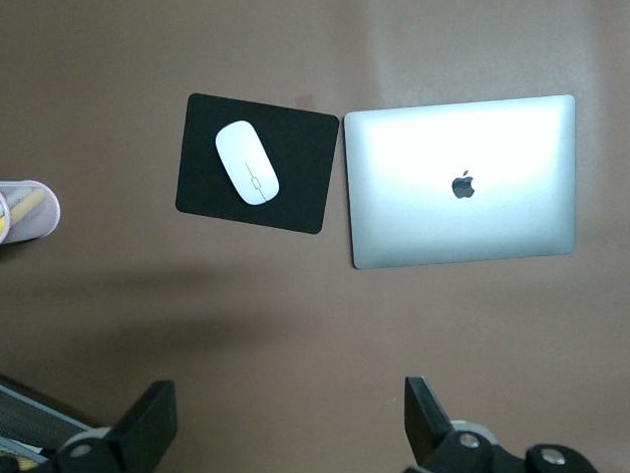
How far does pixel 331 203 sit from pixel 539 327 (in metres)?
0.34

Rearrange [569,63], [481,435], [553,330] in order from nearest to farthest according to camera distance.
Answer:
1. [481,435]
2. [569,63]
3. [553,330]

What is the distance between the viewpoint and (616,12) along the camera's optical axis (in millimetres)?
495

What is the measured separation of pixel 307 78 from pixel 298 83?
0.045 ft

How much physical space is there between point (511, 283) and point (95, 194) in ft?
1.96

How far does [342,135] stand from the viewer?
52.3cm

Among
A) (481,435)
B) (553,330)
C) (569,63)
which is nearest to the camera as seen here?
(481,435)

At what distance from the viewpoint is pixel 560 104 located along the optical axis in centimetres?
50.7

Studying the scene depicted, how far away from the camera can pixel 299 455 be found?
0.58m

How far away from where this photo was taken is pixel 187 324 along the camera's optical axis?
0.56 metres

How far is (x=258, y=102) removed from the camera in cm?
52.1

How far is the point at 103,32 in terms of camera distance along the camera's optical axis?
20.41 inches

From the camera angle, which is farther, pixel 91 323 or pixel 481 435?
pixel 91 323

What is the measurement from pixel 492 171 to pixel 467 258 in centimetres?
12.2

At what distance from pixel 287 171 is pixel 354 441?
1.345 feet

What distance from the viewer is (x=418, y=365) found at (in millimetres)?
559

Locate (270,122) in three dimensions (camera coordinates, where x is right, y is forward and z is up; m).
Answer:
(-0.060, 0.523, 0.153)

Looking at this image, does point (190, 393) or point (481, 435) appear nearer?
point (481, 435)

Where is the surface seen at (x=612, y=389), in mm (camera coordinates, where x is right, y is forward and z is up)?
(432, 555, -221)

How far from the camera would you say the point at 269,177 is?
0.52m

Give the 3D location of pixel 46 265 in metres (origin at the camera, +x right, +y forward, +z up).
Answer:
(-0.388, 0.559, -0.042)
